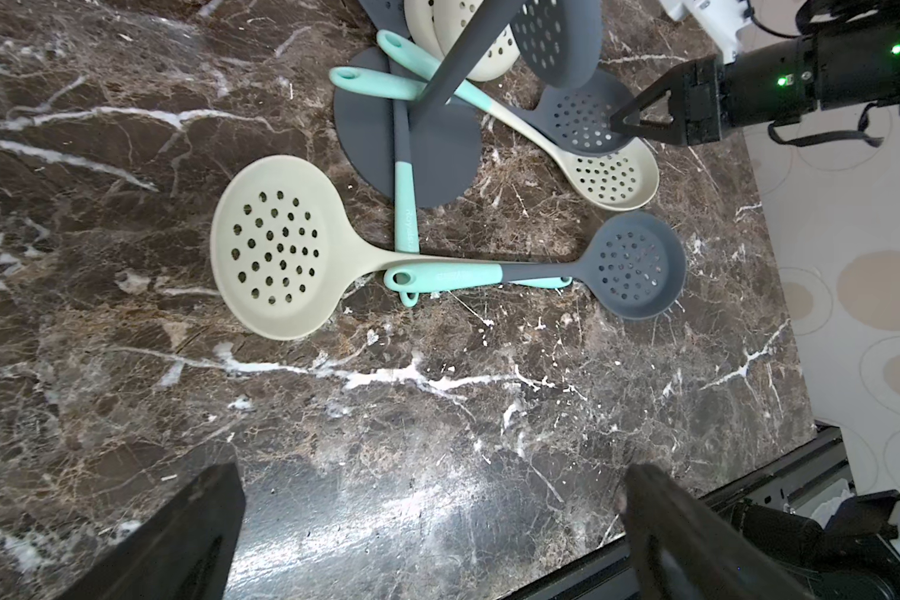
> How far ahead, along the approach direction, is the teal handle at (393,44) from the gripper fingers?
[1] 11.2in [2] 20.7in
1
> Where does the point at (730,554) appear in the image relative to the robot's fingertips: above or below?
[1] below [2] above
1
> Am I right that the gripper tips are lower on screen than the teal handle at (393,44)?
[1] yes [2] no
1
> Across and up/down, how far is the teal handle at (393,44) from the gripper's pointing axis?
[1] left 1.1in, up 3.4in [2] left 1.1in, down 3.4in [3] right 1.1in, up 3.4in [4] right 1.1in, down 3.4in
1
